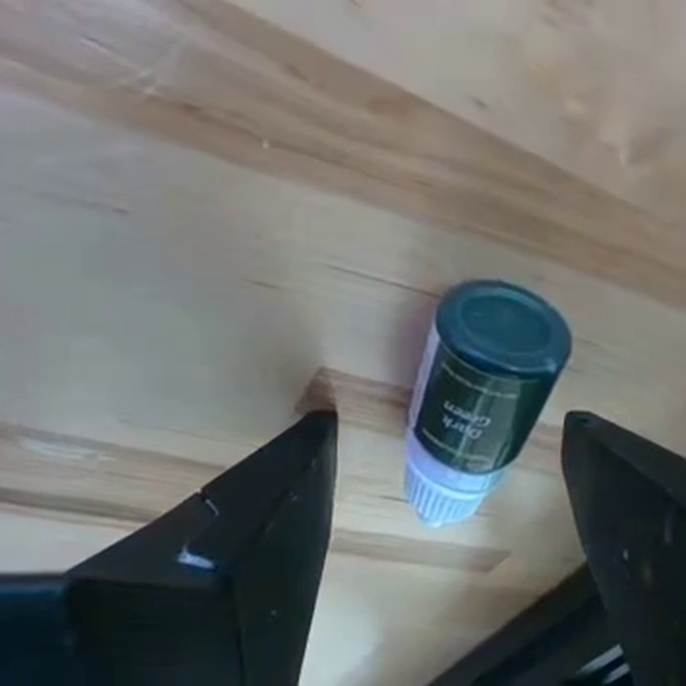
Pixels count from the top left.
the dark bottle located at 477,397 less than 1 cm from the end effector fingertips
No
